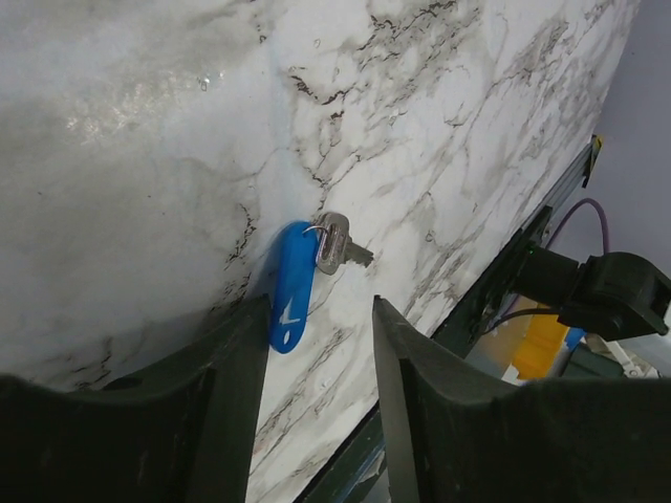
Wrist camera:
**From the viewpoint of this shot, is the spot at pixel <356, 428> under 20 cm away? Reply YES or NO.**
NO

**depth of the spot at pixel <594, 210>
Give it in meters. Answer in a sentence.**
In camera coordinates, the spot at pixel <594, 210> has a depth of 0.708 m.

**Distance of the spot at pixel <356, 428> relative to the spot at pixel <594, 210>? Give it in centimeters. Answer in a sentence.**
The actual distance between the spot at pixel <594, 210> and the spot at pixel <356, 428> is close to 63.0 cm.

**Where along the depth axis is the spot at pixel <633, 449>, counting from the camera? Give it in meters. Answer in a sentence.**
The spot at pixel <633, 449> sits 0.030 m from the camera.

